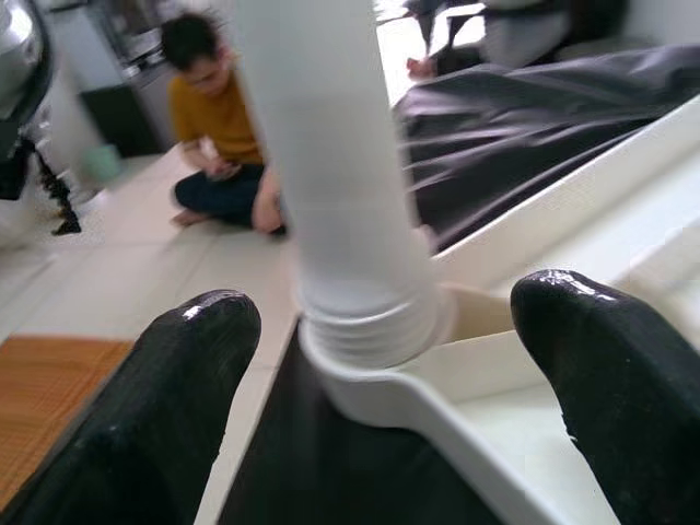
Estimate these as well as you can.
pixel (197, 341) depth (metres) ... 0.08
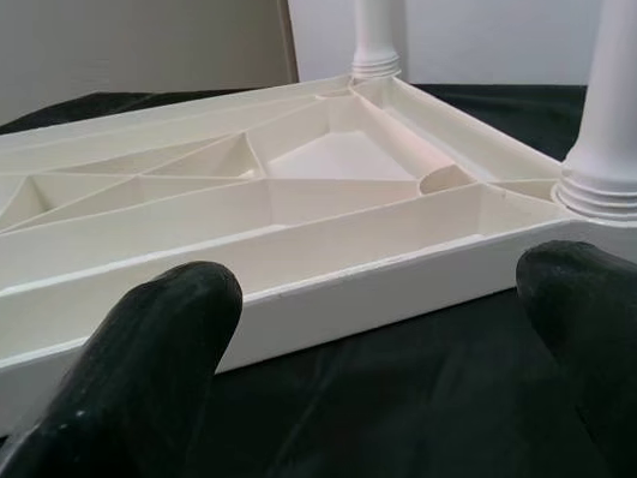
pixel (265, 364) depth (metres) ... 0.19
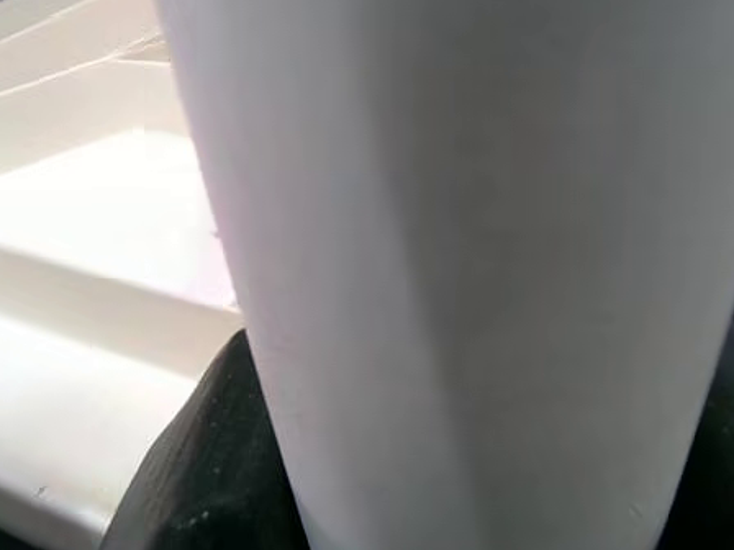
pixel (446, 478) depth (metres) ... 0.05
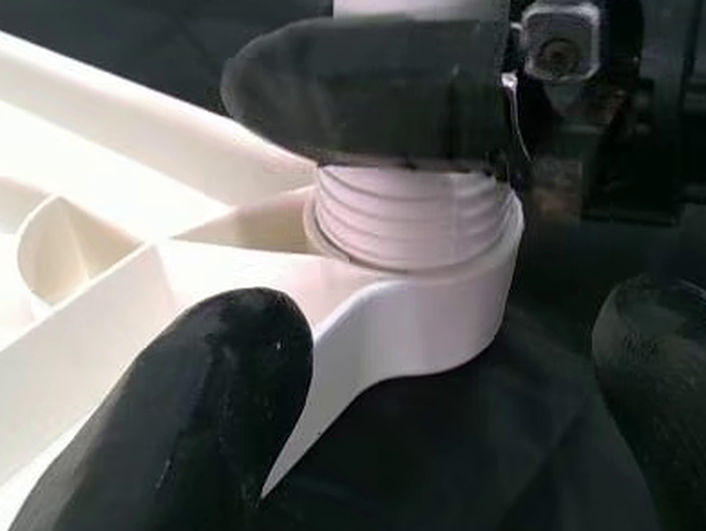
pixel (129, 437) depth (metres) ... 0.06
